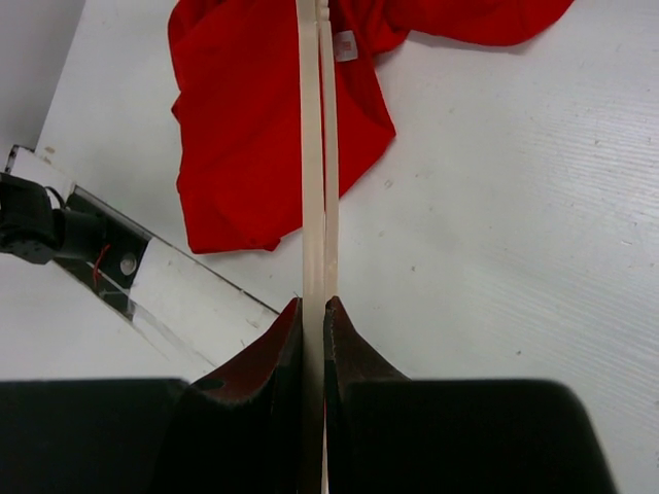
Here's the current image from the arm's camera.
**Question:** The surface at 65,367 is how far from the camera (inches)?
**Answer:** The depth is 23.4 inches.

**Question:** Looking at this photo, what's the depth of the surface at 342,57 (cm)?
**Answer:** Maybe 37.2 centimetres.

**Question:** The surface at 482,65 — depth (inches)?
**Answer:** It's 13.6 inches away.

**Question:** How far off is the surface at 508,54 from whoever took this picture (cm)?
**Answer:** The camera is 33.5 centimetres from the surface at 508,54.

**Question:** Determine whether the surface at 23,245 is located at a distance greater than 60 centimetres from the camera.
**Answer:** no

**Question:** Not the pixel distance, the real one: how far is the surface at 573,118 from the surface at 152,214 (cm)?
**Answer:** It's about 47.3 centimetres.

